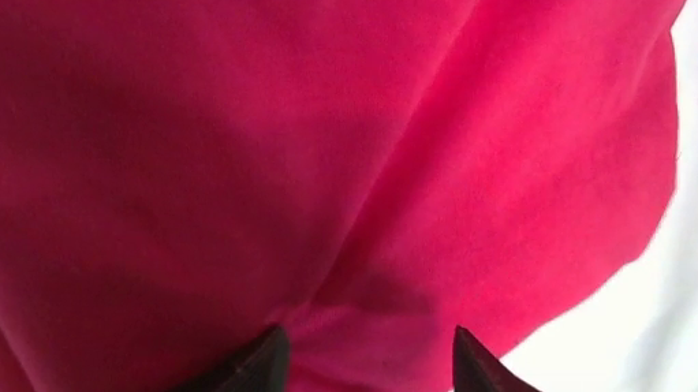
- tool tip to the crimson t-shirt at (306,136) (cm): 6
